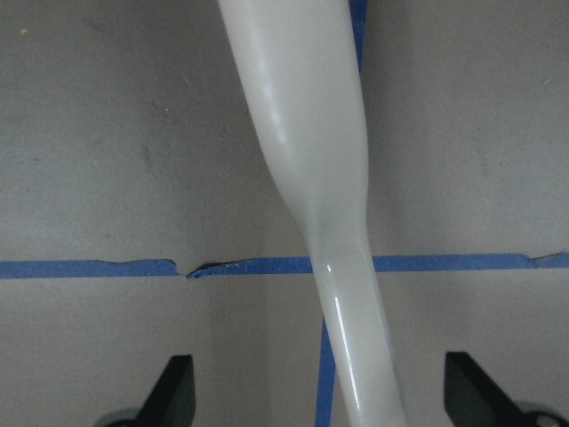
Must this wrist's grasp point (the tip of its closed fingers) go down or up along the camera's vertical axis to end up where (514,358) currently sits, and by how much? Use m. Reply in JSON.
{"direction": "down", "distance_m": 0.031}

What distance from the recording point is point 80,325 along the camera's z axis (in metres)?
0.224

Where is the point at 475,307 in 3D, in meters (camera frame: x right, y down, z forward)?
(0.107, 0.056, 0.237)

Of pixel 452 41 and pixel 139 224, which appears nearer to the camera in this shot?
pixel 452 41

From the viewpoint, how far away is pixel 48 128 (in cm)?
18.3

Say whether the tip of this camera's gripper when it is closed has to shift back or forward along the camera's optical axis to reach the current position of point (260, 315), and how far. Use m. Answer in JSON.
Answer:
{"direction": "forward", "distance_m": 0.069}

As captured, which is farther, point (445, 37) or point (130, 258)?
point (130, 258)

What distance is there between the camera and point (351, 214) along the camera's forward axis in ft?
0.478

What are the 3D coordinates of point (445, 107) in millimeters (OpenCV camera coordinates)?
(72, -48, 190)

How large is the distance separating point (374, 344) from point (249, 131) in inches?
4.18

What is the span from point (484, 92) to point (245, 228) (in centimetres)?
13.0

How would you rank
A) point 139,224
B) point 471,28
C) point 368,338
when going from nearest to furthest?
point 368,338 < point 471,28 < point 139,224

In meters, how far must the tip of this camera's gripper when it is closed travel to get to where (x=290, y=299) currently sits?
0.068

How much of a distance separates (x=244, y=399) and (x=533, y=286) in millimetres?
183

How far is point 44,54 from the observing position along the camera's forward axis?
171mm

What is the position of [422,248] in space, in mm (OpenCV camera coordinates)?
(71, 20, 219)

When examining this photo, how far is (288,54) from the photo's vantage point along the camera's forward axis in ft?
0.427

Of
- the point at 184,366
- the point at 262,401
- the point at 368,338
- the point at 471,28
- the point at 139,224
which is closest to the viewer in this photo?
the point at 184,366

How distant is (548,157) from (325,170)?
0.132 m

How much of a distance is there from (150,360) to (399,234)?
0.516 feet

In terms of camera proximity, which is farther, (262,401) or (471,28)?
(262,401)

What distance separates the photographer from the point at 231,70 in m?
0.178

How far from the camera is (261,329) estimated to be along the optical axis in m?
0.233

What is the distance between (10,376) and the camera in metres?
0.234

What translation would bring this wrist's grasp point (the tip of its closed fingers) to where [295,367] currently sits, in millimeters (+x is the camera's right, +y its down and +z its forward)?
(-7, 34, 86)

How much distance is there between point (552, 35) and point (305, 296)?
17.1cm

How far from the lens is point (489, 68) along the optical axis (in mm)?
185
